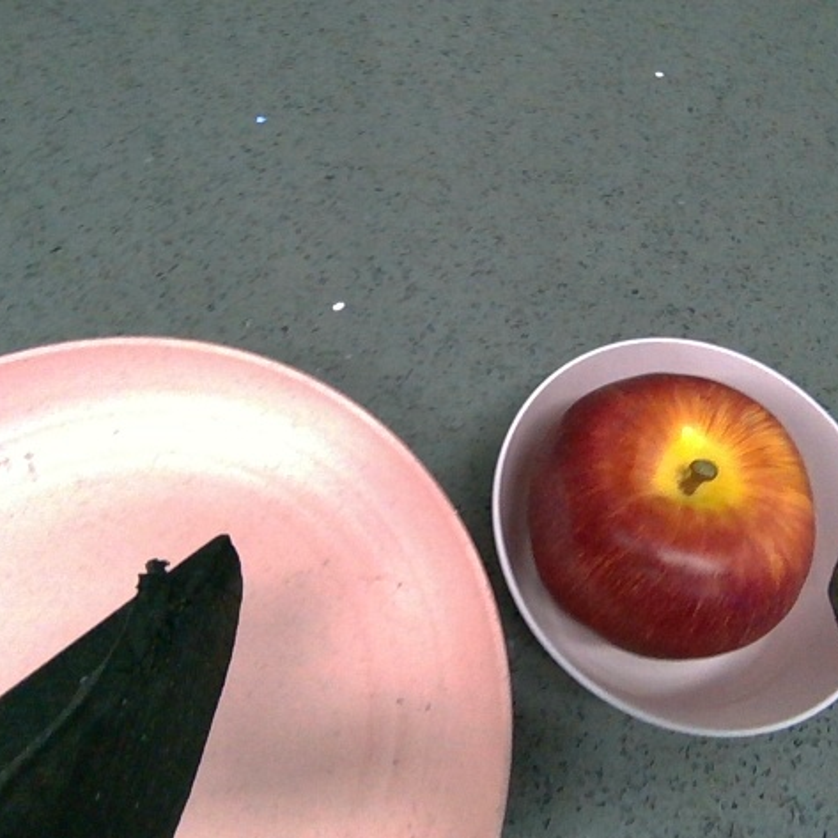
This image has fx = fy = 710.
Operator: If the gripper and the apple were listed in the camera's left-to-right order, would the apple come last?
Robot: yes
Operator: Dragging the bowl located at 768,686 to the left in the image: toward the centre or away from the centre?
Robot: toward the centre
